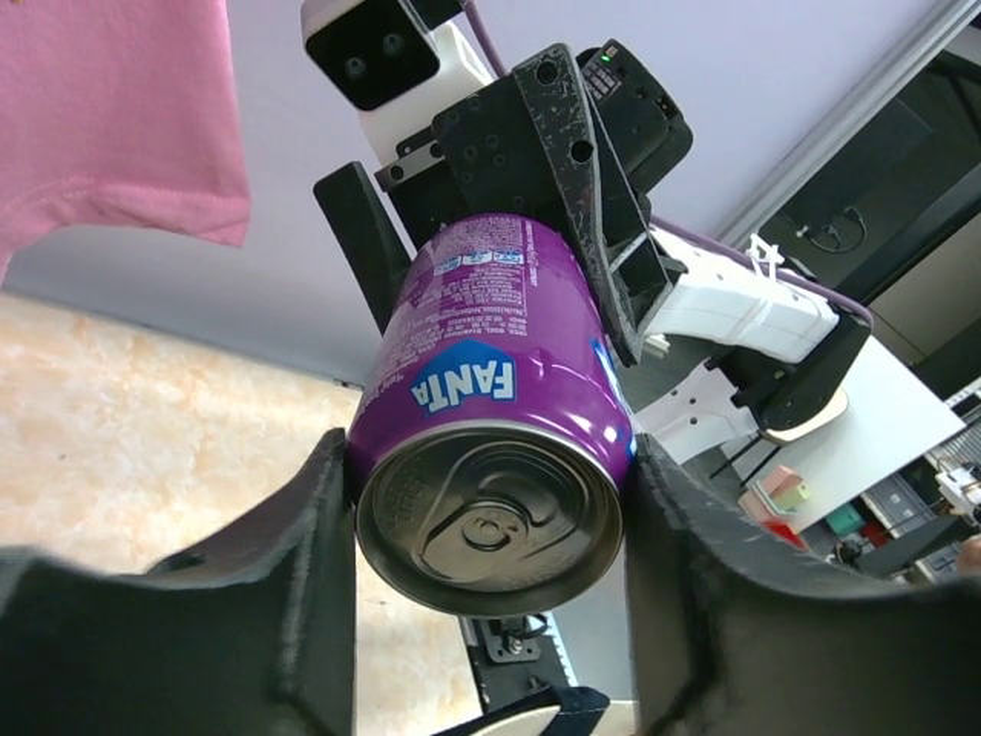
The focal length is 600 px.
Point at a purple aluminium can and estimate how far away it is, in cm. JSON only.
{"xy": [492, 443], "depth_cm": 11.0}
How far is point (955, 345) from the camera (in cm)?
376.9
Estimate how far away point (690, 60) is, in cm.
64.3
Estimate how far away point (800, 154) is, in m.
0.770
